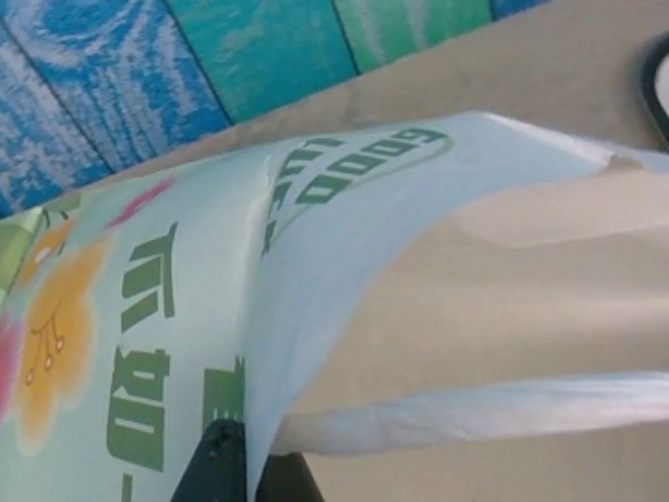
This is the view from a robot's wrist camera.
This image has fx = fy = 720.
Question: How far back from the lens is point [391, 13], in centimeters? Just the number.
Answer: 46.4

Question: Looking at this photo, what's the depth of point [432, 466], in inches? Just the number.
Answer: 11.9

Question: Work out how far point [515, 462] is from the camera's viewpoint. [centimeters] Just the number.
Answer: 29.5

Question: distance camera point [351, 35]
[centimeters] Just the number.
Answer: 47.1

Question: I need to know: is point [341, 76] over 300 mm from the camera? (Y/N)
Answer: Y

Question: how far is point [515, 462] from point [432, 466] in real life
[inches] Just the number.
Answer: 1.3

